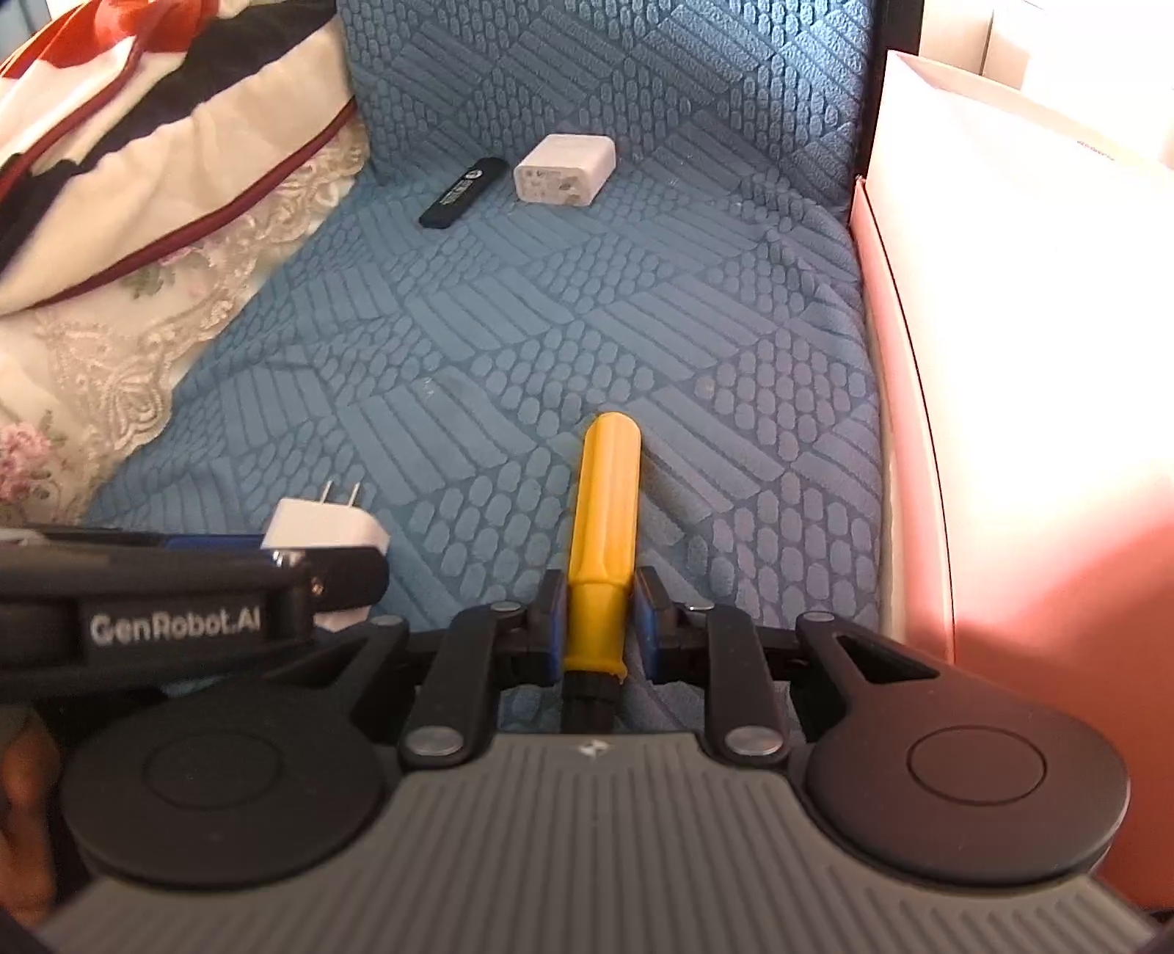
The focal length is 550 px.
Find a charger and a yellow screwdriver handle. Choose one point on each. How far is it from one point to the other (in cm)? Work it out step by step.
Charger: pixel (299, 521), depth ~ 16.5 cm
Yellow screwdriver handle: pixel (601, 568), depth ~ 13.6 cm
Difference across the image ~ 10.2 cm
Depth difference = 16.5 - 13.6 = 2.9 cm
Straight-line distance = sqrt(difference across the image**2 + depth difference**2) = sqrt(10.2**2 + 2.9**2) = 10.6 cm
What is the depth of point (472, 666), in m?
0.072
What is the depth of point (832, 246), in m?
0.267
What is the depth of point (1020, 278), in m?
0.105
